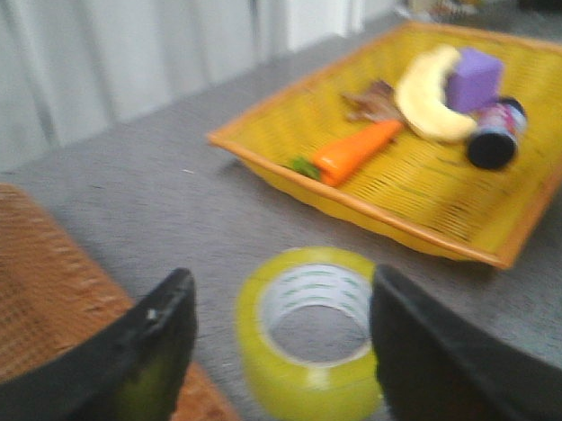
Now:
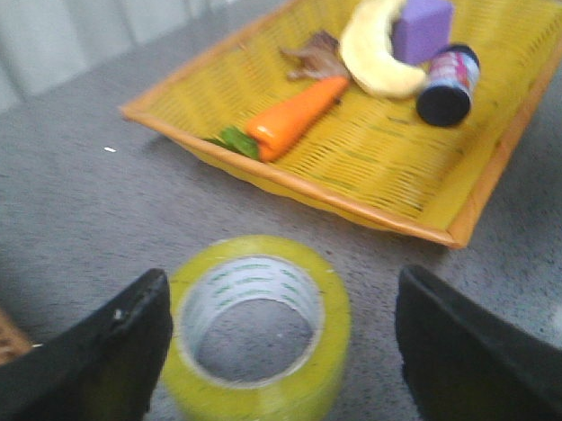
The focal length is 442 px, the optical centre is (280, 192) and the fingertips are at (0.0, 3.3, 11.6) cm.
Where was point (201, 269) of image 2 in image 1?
[276, 270]
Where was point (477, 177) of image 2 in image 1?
[522, 214]
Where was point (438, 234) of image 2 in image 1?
[485, 254]
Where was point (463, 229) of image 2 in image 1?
[509, 253]
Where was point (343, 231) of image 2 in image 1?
[394, 255]
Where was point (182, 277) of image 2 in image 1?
[261, 275]
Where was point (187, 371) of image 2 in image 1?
[266, 349]
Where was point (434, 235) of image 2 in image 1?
[481, 255]
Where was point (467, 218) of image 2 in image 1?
[512, 244]
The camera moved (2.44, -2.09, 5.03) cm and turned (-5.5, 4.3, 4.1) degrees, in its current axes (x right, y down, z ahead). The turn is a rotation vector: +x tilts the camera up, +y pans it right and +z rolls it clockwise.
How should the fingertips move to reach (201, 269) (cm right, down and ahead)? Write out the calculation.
In image 1: (276, 270)
Lens distortion: small
Without the rotation = (276, 270) rotated by (5.5, -4.3, -4.1) degrees = (247, 228)
Disparity in x = 247 - 201 = 46 px
Pixels from centre = 247 - 280 = -33 px
Depth = (focal length · move right - pixels from centre · move ahead) / disparity = (442 · 2.44 - (-33) · 5.03) / 46 = (1078.48 - (-165.99)) / 46 = 1244.47 / 46 = 27.1 cm
Right of the camera = (x - centre x) · depth / focal length = (201 - 280) · 27.1 / 442 = -4.8 cm
Down from the camera = (y - centre y) · depth / focal length = (269 - 192) · 27.1 / 442 = 4.7 cm
From the fingertips = (right, down, depth) - fingertips = (-4.8, 4.7, 27.1) - (0.0, 3.3, 11.6) = (-4.8, 1.4, 15.5) cm
Between the fingers? no
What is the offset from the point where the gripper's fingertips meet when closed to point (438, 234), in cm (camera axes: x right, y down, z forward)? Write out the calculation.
In image 1: (485, 254)
Lens distortion: small
Without the rotation = (485, 254) rotated by (5.5, -4.3, -4.1) degrees = (447, 197)
Disparity in y = 197 - 234 = -37 px
Pixels from centre = 197 - 192 = 5 px
Depth = (focal length · move down - pixels from centre · move ahead) / disparity = (442 · (-2.09) - 5 · 5.03) / (-37) = (-923.78 - 25.15) / (-37) = -948.93 / (-37) = 25.6 cm
Right of the camera = (x - centre x) · depth / focal length = (438 - 280) · 25.6 / 442 = 9.2 cm
Down from the camera = (y - centre y) · depth / focal length = (234 - 192) · 25.6 / 442 = 2.4 cm
From the fingertips = (right, down, depth) - fingertips = (9.2, 2.4, 25.6) - (0.0, 3.3, 11.6) = (9.2, -0.9, 14.0) cm
Between the fingers? no
